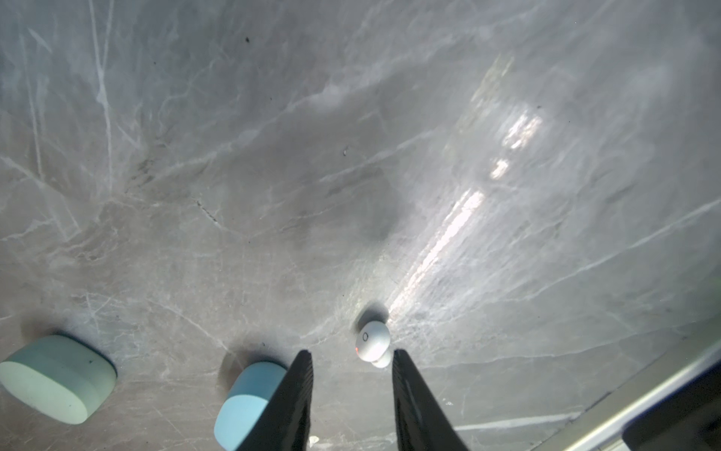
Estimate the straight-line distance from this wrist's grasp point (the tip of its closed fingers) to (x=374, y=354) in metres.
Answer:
0.04

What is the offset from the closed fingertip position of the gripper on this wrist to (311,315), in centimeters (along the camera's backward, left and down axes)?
(-5.1, 2.3, 0.2)

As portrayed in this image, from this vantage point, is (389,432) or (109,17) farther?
(389,432)

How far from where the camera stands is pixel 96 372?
0.17m

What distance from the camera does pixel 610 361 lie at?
0.14 m

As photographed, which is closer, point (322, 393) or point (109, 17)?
point (109, 17)

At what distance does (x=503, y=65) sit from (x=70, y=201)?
21.9 cm

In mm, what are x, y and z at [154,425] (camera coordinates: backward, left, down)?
(-201, 158, 155)

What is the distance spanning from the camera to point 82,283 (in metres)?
0.16

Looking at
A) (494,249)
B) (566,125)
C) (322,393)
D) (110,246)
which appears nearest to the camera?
(566,125)

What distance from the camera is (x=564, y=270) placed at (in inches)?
4.72

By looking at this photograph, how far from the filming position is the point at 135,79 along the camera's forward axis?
0.11 metres

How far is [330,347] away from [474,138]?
0.13 meters

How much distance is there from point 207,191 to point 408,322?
0.405 feet

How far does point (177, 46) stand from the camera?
0.10 meters

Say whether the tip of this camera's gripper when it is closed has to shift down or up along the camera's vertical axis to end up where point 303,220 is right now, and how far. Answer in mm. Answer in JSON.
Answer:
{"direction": "up", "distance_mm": 49}

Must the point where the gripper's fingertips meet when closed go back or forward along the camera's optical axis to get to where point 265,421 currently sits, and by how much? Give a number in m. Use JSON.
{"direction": "back", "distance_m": 0.032}

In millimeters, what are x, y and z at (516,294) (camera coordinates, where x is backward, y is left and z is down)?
(-127, -82, 36)

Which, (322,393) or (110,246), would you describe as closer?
(110,246)

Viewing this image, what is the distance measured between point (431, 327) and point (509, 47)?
0.12 m

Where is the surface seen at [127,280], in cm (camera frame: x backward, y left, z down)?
(-15.1, 13.5, 3.5)

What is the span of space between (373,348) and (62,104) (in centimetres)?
18.6

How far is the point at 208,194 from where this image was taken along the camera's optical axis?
0.13 meters

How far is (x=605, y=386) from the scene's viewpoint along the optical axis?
0.462 ft

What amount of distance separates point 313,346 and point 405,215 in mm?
95

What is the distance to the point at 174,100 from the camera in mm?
112

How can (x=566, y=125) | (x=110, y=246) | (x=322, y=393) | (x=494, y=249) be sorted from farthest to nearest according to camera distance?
(x=322, y=393) > (x=110, y=246) > (x=494, y=249) > (x=566, y=125)
